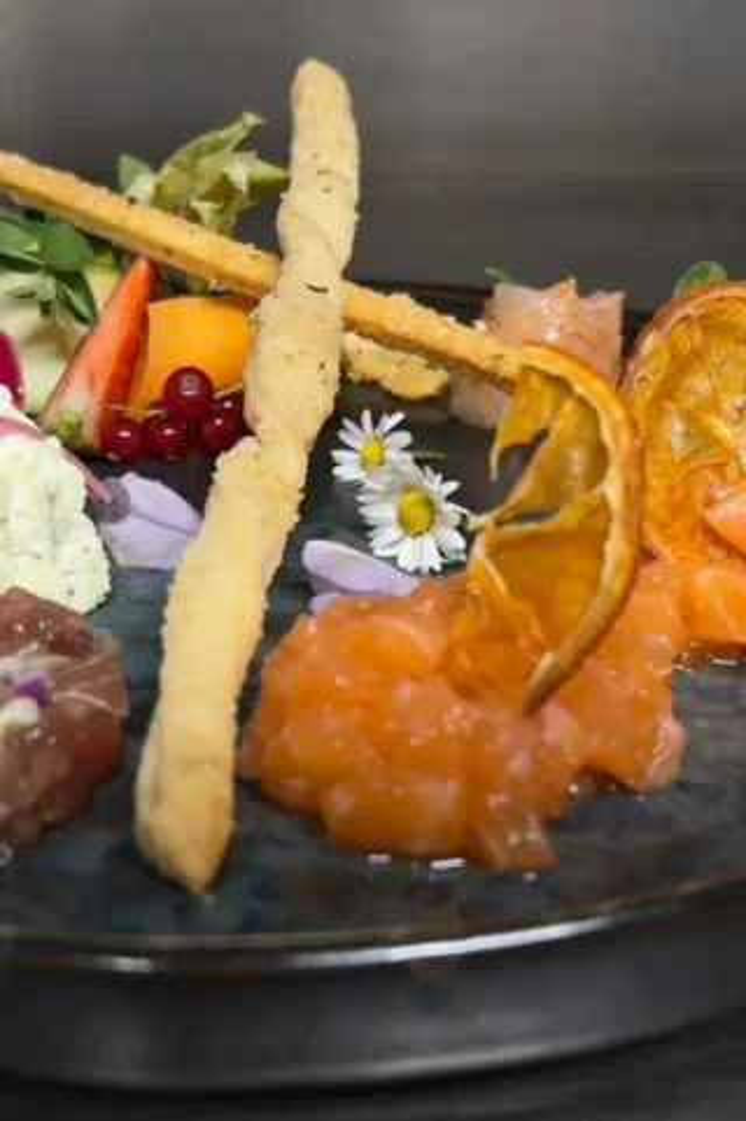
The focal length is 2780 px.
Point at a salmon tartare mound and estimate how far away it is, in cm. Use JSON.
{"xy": [455, 728], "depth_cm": 43.5}
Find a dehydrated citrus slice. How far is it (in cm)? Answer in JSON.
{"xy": [553, 534], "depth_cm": 43.5}
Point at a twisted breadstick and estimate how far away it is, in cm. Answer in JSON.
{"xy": [250, 495], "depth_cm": 48.7}
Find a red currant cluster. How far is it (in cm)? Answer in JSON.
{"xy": [180, 422], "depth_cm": 55.9}
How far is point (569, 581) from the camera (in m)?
0.44
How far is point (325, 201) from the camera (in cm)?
56.6
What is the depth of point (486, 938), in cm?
39.9
